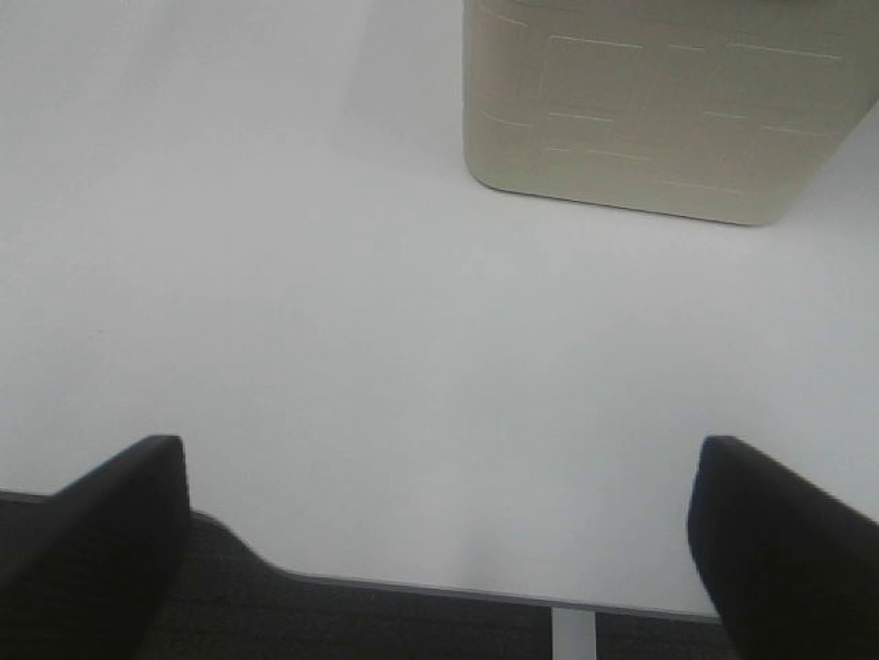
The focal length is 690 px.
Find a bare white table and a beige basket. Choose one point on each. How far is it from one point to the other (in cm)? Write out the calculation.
Bare white table: at (344, 275), depth ≈ 35.7 cm
Beige basket: at (659, 110), depth ≈ 30.9 cm
Offset across the image ≈ 16.4 cm
Depth offset = 35.7 - 30.9 = 4.8 cm
Straight-line distance = √(offset across the image² + depth offset²) = √(16.4² + 4.8²) = 17.1 cm
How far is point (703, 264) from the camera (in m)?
0.366
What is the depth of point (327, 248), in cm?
36.7
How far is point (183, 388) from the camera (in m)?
0.322
